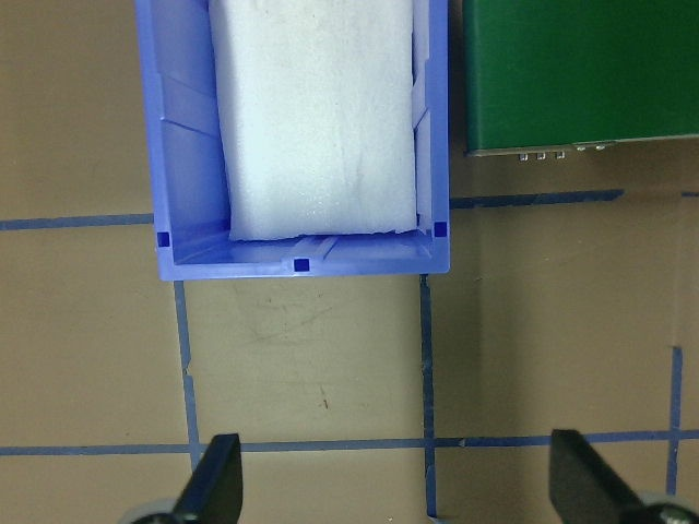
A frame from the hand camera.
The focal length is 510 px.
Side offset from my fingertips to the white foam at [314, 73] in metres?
Left by 0.05 metres.

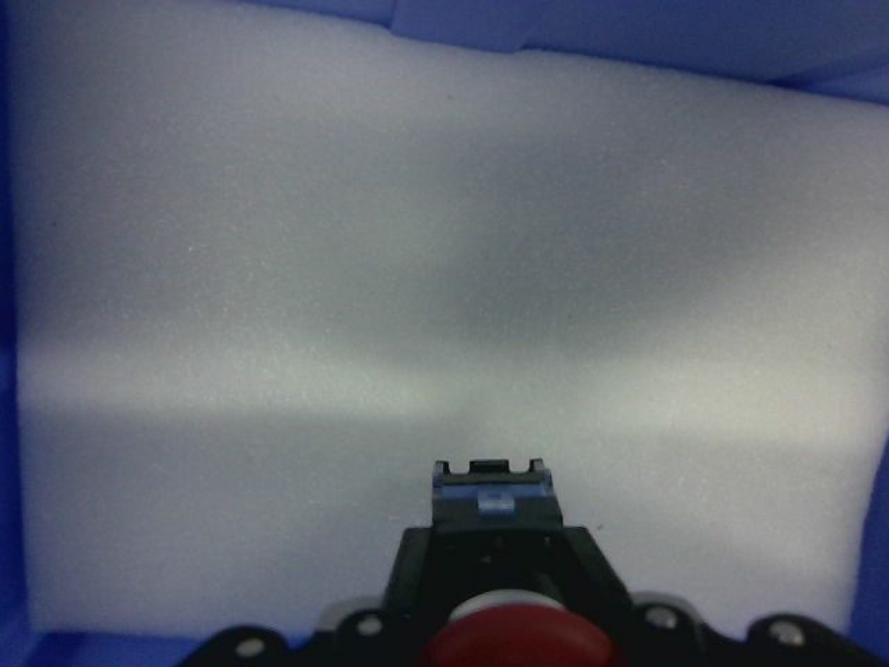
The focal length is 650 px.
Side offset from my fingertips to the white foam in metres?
Left by 0.04 metres.

